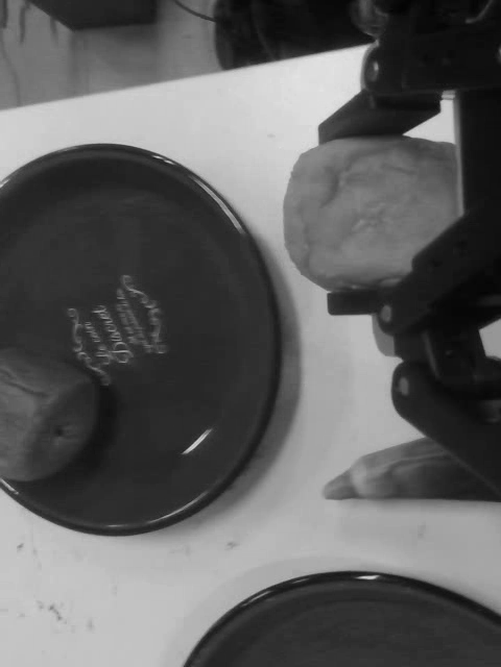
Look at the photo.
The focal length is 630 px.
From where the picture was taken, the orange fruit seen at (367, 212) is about six inches away.
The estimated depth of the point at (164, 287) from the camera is fifteen inches.
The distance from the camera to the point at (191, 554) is fifteen inches.
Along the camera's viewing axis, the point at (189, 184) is fourteen inches out.
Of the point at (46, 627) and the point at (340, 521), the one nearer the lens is the point at (340, 521).
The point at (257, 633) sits fourteen inches from the camera.
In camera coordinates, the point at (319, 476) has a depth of fourteen inches.
